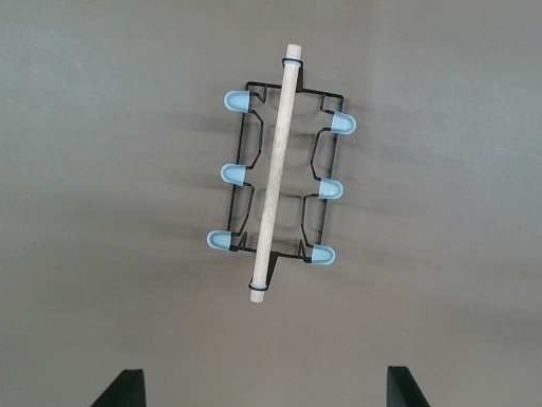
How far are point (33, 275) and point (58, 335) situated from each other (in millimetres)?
97

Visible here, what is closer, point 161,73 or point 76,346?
point 161,73

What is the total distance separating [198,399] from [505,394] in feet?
1.508

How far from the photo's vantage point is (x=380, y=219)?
1.837 ft

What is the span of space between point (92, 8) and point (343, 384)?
626mm

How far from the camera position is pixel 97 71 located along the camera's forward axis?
1.864ft

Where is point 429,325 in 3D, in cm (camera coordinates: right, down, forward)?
(22.9, 17.5, 57.1)

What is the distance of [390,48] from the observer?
0.534 meters

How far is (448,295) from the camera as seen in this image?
1.850ft

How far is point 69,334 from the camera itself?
0.615 meters

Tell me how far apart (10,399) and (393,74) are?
0.739 m

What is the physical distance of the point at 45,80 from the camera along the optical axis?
22.65 inches

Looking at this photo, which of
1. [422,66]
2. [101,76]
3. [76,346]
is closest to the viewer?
[422,66]

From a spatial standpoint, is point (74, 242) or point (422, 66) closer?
point (422, 66)

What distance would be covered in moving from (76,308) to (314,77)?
474mm

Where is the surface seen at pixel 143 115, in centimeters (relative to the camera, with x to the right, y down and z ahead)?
(-17.3, -11.9, 57.0)

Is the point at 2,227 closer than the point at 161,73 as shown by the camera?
No

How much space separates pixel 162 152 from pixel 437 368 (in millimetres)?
502

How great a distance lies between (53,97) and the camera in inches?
22.72

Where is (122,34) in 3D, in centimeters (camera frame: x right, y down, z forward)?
(-19.6, -22.3, 56.0)

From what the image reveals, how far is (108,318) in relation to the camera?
1.994 feet

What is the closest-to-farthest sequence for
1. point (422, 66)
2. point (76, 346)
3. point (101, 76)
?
point (422, 66), point (101, 76), point (76, 346)

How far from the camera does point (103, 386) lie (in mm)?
621
